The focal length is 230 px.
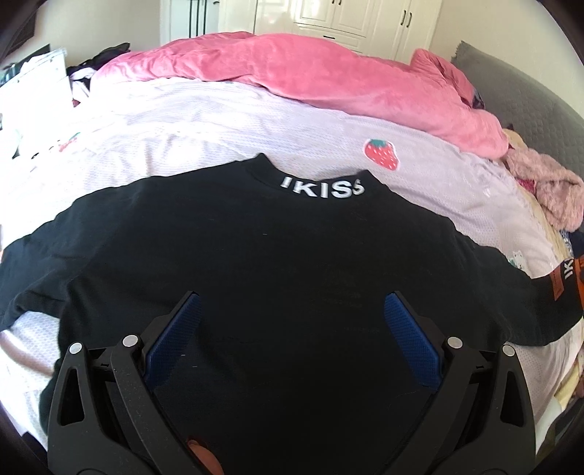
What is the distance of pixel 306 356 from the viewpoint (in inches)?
5.24

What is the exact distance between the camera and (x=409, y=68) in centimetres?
80.1

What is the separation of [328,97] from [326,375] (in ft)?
1.426

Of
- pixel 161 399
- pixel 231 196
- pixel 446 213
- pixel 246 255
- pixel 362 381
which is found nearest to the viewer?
pixel 161 399

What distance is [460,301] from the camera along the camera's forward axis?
16.8cm

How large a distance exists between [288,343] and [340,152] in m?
0.259

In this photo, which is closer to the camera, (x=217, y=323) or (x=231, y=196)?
(x=217, y=323)

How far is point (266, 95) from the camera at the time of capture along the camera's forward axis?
1.280 feet

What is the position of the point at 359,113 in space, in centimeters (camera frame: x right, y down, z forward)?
(13.3, -23.5, 38.3)

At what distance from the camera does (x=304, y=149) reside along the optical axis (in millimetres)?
292

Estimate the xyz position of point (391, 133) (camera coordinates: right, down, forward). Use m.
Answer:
(0.187, -0.188, 0.364)

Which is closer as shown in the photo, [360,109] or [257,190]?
[257,190]

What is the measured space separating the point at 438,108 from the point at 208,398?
583mm

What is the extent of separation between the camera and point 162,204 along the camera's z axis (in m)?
0.191

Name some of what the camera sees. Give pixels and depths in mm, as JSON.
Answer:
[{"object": "lilac bedspread", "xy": [226, 132], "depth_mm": 295}, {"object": "black sweatshirt", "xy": [285, 263], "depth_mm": 174}, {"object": "pink quilt", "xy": [328, 80], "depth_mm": 366}]

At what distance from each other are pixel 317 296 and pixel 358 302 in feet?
0.110

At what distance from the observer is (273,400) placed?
0.377ft

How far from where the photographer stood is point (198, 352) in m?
0.125
